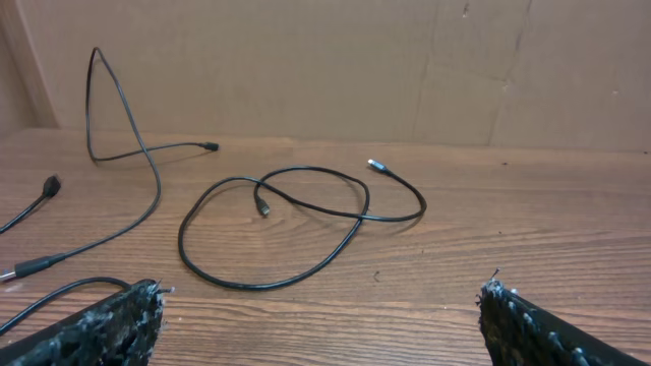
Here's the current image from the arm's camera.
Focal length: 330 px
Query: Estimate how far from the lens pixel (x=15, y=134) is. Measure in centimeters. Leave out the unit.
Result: 58.5
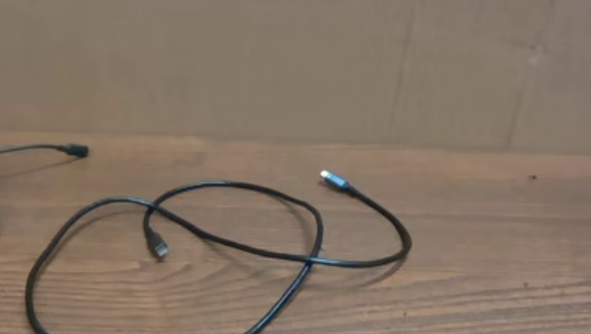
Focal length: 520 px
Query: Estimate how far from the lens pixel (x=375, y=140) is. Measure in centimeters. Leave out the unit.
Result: 63.8
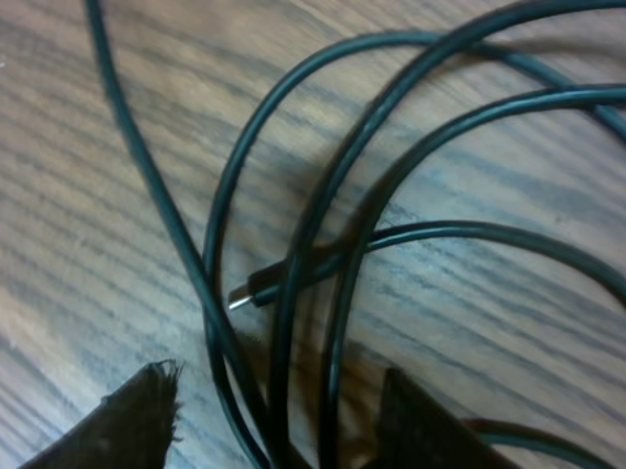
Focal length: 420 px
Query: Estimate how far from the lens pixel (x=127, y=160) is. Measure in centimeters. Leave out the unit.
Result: 12.2
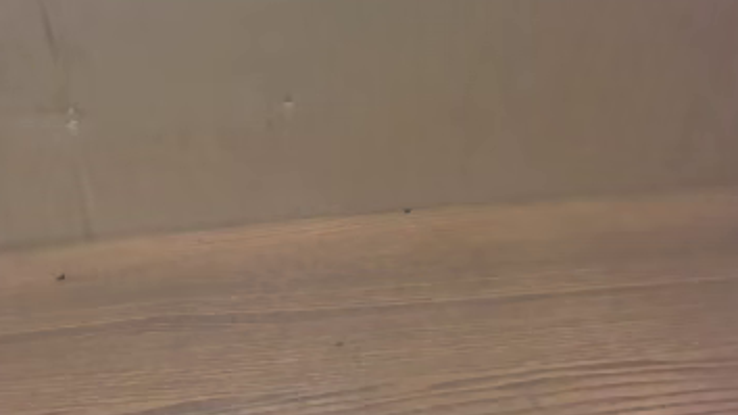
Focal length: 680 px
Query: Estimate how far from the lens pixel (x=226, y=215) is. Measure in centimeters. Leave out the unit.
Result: 63.0
